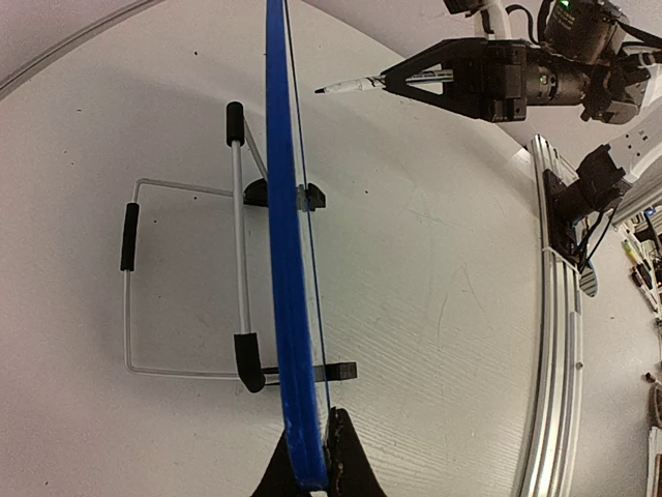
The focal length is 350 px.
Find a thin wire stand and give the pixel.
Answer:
(128, 235)

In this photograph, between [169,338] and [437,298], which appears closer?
[169,338]

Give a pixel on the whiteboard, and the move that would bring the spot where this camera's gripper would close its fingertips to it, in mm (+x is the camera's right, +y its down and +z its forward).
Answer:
(287, 259), offset (-7, -49, -32)

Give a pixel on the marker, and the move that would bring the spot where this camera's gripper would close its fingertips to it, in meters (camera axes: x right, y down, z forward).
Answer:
(352,85), offset (0.023, -0.173, 0.160)

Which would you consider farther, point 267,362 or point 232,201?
point 232,201

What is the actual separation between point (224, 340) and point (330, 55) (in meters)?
0.44

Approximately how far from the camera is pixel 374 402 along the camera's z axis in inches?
10.77

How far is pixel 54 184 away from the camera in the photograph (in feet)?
0.81

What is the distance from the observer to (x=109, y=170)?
0.28 m

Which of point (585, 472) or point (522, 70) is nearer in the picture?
point (522, 70)

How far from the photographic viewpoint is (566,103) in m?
0.26

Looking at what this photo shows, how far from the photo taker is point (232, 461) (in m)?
0.21

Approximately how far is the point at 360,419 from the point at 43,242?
0.30 m

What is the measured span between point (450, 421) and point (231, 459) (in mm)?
202

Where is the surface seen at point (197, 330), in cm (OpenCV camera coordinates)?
(-9.4, 6.6, 24.8)

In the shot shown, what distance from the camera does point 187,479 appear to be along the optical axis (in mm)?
194

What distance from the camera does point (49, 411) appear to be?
0.576 feet

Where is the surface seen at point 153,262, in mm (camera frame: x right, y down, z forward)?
(-134, 16, 258)

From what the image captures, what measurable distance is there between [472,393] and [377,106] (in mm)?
384

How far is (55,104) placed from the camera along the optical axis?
0.28 m
